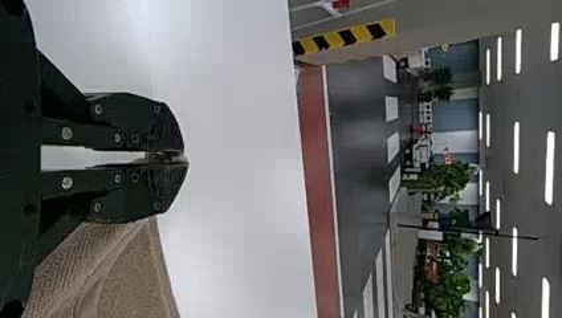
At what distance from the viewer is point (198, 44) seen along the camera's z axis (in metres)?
0.332

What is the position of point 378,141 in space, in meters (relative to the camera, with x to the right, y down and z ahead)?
(1.846, -0.319, 5.447)

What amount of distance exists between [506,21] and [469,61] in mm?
12886

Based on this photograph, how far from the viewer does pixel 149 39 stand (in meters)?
0.279

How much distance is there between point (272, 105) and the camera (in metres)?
0.465

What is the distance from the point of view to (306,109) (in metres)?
2.628

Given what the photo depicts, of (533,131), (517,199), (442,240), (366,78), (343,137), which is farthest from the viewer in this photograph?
(442,240)

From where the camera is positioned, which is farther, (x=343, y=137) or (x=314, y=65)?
(x=343, y=137)

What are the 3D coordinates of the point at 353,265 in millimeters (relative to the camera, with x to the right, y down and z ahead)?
(959, 1436, 3808)

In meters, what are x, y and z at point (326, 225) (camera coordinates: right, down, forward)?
(0.478, 0.716, 3.017)

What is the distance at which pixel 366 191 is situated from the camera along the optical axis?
453.2 centimetres

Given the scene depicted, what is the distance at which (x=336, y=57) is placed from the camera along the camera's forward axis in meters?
2.443

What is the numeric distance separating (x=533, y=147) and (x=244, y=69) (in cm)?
738.2

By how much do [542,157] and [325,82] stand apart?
16.209ft

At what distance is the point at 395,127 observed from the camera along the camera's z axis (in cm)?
739.1

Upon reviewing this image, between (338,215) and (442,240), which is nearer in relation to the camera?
(338,215)

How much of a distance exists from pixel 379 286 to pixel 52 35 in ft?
19.245

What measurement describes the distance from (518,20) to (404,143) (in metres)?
7.618

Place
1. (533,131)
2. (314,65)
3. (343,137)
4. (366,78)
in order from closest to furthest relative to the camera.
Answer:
(314,65), (343,137), (366,78), (533,131)

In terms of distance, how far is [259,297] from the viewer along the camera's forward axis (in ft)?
1.370

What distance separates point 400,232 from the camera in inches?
294.03

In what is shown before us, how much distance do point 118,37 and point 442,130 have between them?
15.088 metres

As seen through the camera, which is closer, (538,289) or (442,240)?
(538,289)
